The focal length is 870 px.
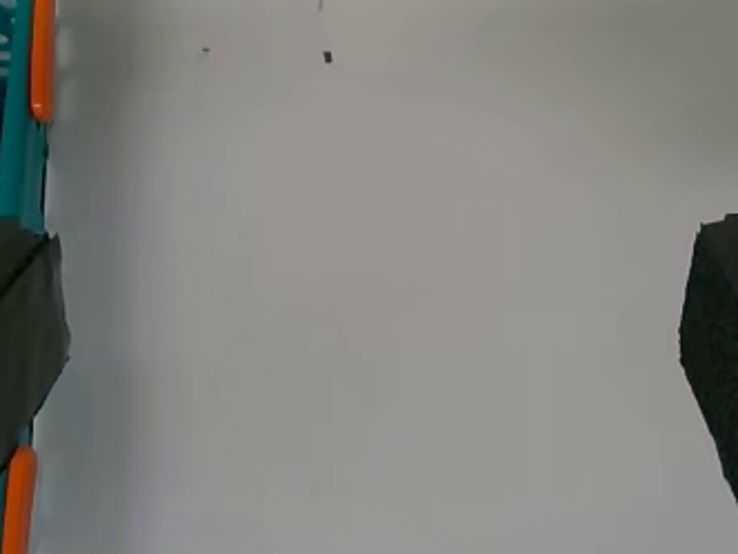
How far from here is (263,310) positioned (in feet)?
1.272

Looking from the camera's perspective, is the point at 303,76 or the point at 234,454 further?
the point at 303,76

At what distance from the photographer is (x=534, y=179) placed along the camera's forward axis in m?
0.403

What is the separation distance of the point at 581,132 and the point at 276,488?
21.1cm

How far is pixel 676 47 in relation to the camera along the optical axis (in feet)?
1.370

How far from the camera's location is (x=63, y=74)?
1.328ft

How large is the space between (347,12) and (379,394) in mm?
182

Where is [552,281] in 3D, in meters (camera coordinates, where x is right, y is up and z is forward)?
(0.084, -0.002, 0.394)

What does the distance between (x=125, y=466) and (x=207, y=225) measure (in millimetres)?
105

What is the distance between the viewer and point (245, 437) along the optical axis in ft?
1.239

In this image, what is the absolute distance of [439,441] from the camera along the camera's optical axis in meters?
0.380

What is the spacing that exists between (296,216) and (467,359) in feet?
0.325

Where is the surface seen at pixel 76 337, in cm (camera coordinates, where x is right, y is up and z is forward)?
(-12.3, -2.4, 38.3)

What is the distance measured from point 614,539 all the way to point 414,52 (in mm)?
237

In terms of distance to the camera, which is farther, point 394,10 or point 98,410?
point 394,10

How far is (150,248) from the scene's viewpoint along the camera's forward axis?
0.391 m

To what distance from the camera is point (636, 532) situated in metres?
0.375

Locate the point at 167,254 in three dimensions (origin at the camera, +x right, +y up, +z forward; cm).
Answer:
(-8.8, 1.1, 39.1)

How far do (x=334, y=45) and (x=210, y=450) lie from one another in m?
0.192

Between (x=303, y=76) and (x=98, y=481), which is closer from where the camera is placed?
(x=98, y=481)

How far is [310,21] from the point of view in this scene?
1.355 feet
